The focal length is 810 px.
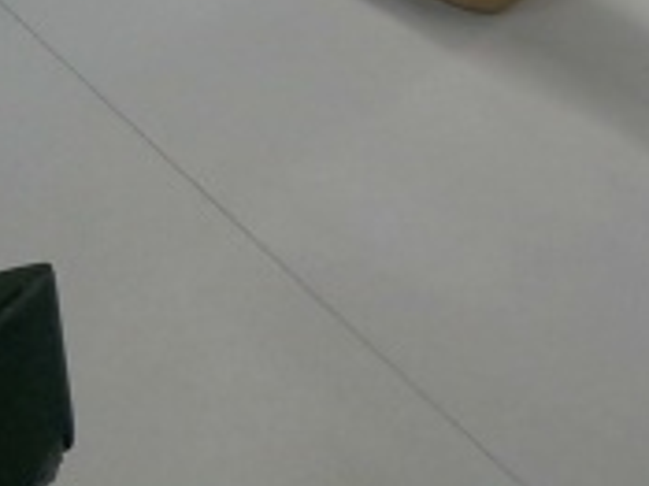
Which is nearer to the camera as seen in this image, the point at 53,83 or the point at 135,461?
the point at 135,461

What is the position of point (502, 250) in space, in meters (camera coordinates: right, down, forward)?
(0.053, 0.002, 0.237)

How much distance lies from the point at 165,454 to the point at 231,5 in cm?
17.4

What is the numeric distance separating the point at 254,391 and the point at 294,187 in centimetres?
7.0

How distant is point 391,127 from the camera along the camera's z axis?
10.57 inches

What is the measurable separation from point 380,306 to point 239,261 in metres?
0.046

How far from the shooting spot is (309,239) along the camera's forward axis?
249mm

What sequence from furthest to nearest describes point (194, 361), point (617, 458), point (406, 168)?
point (406, 168) → point (194, 361) → point (617, 458)

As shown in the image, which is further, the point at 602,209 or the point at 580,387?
the point at 602,209

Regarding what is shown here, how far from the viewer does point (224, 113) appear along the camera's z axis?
28.2 centimetres

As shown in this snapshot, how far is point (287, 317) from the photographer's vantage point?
0.772ft

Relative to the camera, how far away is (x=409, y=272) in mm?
238

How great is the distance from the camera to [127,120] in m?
0.287

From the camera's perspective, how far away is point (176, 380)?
0.754ft

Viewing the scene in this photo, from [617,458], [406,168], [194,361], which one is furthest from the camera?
[406,168]

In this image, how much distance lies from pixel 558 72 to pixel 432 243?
8.1 centimetres

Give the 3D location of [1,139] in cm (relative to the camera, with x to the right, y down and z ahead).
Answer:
(-11.1, -3.6, 28.9)

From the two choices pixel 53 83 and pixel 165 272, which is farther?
pixel 53 83

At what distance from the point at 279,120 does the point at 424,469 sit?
0.129m

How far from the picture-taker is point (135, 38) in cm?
30.9

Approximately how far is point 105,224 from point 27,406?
7.31 inches

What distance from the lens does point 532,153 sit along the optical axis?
0.255m

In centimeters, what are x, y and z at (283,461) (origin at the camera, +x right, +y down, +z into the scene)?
(-1.0, 5.7, 21.2)
